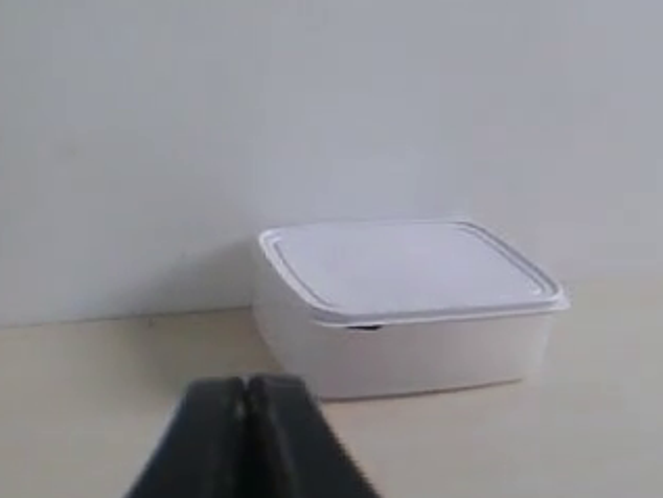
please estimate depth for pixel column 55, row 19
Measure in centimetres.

59.3 centimetres.

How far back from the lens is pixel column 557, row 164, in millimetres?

785 millimetres.

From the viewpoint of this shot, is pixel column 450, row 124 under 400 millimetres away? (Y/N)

N.

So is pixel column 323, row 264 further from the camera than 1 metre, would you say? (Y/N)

N.

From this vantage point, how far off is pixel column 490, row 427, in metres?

0.640 metres.

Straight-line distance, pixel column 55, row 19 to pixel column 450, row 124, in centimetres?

28.8 centimetres.

